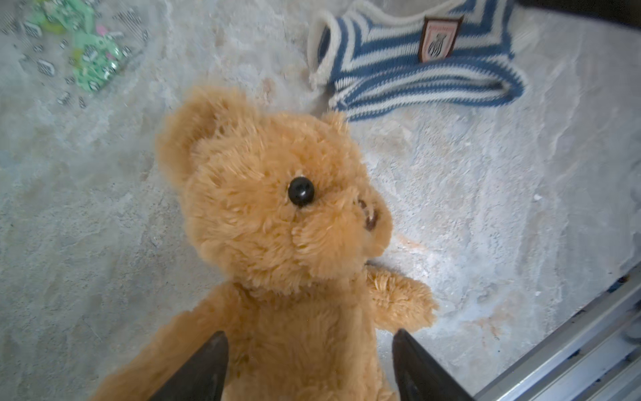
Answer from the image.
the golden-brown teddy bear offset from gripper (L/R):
0.01 m left
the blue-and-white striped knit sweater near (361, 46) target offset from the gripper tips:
0.04 m right, 0.12 m up and 0.16 m forward
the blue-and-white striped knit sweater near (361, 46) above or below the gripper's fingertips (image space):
above
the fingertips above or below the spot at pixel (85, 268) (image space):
below
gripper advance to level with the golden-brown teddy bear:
0.03 m
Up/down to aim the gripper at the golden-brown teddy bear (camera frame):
up
